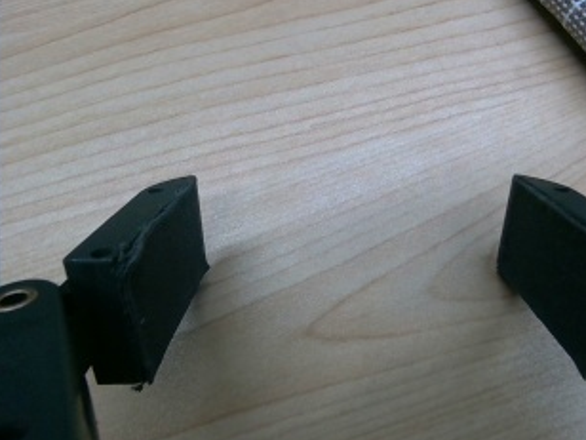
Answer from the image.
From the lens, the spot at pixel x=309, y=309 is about 10.0 centimetres away.
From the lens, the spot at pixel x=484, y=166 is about 11.0 centimetres away.
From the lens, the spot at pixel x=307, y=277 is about 10.3 centimetres away.
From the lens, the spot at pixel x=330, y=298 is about 10.0 centimetres away.
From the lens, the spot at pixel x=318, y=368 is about 9.4 centimetres away.
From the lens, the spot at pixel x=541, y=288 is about 7.6 centimetres away.
